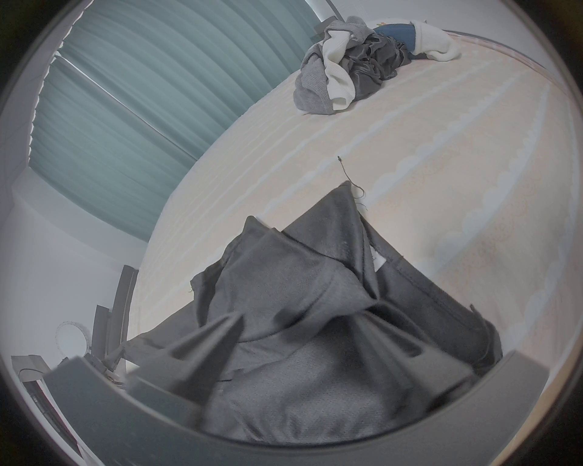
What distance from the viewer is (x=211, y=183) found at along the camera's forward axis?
1.434ft

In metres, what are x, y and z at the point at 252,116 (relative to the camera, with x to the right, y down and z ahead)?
(-0.177, -0.528, 0.604)

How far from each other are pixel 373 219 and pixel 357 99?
23.8cm

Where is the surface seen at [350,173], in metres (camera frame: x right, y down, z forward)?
(0.063, -0.064, 0.155)

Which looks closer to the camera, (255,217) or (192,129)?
(255,217)

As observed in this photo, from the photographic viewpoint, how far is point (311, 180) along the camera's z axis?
184 millimetres

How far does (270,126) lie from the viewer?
371 millimetres

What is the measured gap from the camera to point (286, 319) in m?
0.114

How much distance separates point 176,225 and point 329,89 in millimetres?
610

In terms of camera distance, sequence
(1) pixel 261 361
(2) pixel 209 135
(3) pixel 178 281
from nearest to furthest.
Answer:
(1) pixel 261 361 < (3) pixel 178 281 < (2) pixel 209 135

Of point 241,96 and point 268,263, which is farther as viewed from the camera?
point 241,96

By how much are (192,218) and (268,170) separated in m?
0.293

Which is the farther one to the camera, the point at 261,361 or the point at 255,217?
the point at 255,217

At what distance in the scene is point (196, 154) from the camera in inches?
52.58

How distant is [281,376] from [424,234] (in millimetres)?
152

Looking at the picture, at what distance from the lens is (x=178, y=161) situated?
1322 millimetres

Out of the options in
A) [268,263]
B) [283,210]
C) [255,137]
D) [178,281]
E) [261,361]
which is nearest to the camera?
[261,361]

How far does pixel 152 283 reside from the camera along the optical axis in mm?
451

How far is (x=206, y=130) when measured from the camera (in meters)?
1.196

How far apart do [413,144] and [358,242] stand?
124 millimetres

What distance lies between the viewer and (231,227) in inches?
9.58

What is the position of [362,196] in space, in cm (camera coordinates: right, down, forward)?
(6.6, -3.4, 13.5)

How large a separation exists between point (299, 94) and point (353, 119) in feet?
0.487
